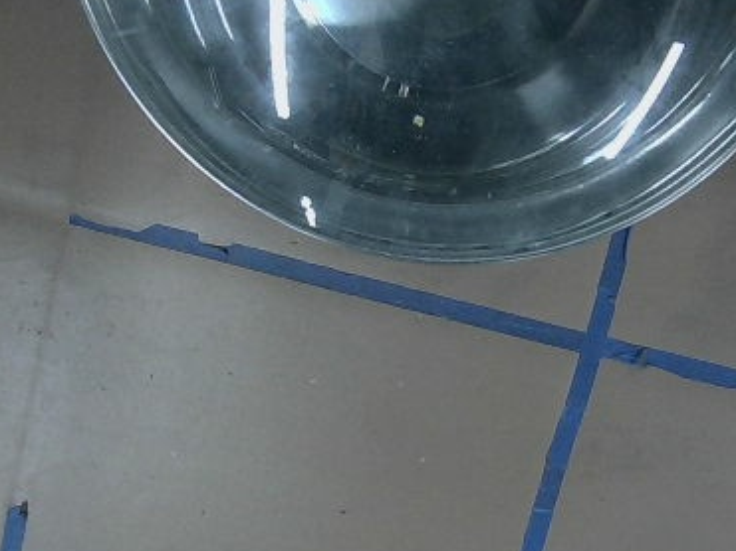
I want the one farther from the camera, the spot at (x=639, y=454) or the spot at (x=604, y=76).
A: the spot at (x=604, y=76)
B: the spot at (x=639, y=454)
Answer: B
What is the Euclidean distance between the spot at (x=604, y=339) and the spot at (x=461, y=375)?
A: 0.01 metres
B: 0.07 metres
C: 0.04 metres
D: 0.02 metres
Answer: B
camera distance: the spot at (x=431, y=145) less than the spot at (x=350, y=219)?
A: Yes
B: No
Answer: B
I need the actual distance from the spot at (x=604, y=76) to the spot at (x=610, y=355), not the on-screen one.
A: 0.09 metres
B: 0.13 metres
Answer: B
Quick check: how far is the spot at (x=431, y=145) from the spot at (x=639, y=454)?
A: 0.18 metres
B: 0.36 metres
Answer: A
